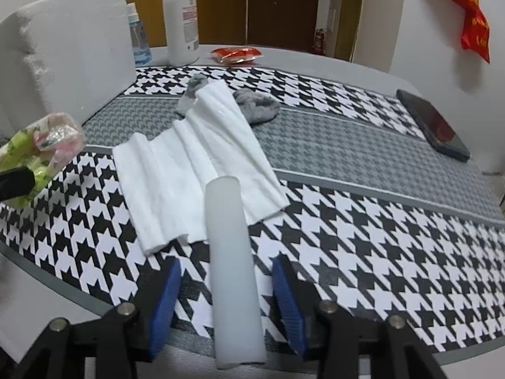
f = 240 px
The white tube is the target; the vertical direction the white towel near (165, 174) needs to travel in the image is down.
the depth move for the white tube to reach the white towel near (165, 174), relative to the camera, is farther
